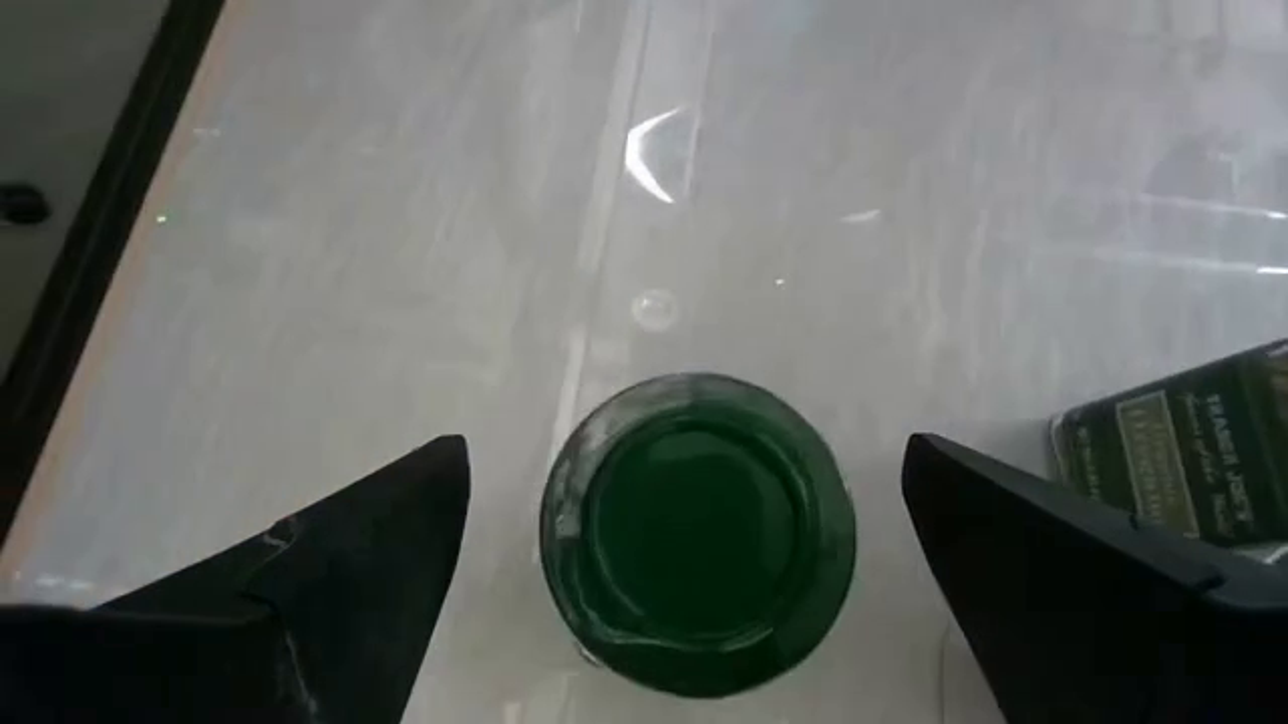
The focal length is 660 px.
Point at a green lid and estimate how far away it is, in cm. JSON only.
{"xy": [695, 505], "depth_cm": 9.3}
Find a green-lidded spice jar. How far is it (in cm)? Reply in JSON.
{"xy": [1174, 449], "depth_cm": 15.7}
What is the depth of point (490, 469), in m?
0.202
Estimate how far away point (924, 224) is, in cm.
23.0
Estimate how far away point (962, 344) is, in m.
0.217
